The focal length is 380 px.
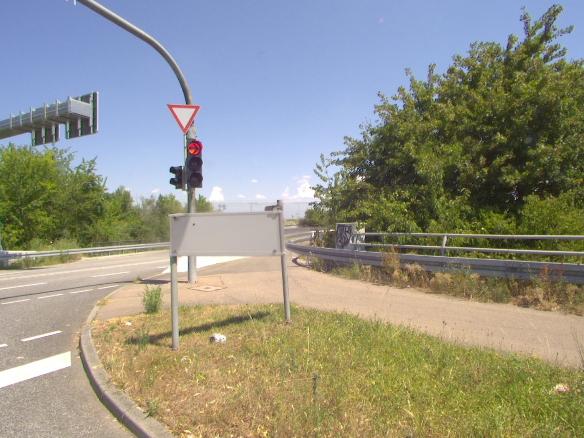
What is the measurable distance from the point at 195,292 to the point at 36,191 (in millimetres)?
27643

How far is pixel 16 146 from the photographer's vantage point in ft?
116

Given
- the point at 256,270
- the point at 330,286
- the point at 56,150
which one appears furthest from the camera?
the point at 56,150

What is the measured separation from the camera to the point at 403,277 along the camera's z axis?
7.69 meters

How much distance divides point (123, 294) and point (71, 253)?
20597 millimetres

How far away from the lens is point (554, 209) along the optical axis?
23.7 feet

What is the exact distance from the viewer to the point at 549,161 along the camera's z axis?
332 inches

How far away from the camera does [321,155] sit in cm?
1888

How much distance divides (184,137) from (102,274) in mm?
7138

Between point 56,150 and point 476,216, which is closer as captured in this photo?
point 476,216

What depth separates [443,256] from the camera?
7892mm

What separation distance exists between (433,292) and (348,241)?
356cm

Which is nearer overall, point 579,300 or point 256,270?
point 579,300

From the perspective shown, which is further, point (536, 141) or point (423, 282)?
point (536, 141)

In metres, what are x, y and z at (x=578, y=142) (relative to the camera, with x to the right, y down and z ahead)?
(6.60, -1.69, 8.65)

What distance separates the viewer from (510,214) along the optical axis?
8824mm

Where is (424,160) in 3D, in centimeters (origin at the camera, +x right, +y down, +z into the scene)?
(343, -145, 974)

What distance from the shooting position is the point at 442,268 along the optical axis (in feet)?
24.3

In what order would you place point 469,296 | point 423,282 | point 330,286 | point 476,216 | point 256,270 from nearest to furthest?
1. point 469,296
2. point 423,282
3. point 330,286
4. point 476,216
5. point 256,270

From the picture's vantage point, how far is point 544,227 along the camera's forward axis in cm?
747

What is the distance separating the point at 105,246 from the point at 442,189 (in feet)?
108

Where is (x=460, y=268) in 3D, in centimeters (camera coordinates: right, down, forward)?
(308, 87, 684)

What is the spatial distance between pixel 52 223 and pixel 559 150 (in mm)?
32878
